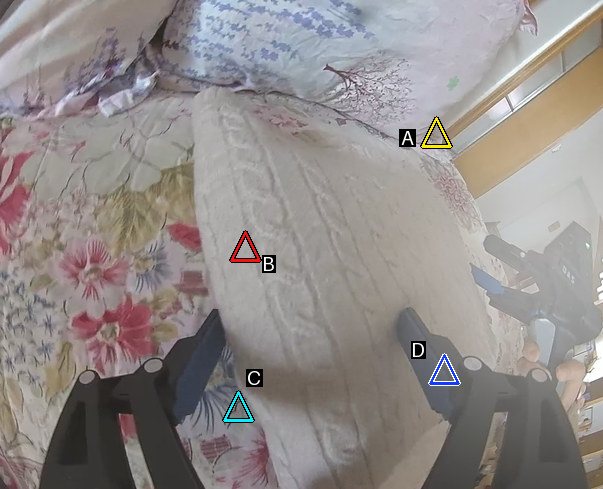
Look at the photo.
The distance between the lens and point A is 49.2 cm.
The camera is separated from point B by 10.2 cm.
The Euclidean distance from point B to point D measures 8.6 cm.
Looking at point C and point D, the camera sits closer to point D.
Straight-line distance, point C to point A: 61.5 cm.
